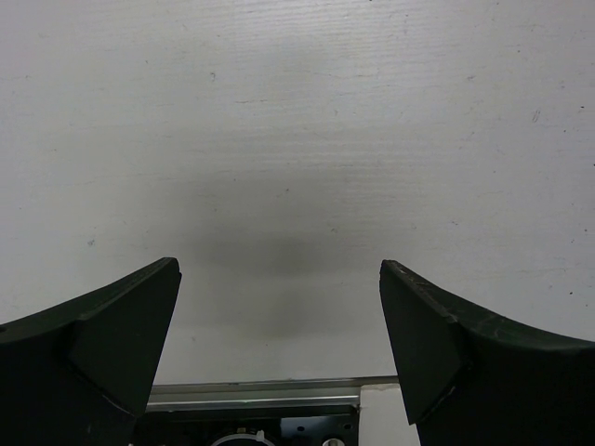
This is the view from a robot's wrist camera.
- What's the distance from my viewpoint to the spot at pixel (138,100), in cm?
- About 22.1 cm from the camera.
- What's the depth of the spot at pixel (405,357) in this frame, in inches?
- Roughly 4.5 in.
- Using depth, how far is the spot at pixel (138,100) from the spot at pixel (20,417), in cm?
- Roughly 19.5 cm in a straight line.
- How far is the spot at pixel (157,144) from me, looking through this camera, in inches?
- 9.1 in from the camera.
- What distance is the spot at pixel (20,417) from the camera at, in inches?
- 2.6 in.
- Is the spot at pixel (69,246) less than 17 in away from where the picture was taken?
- yep
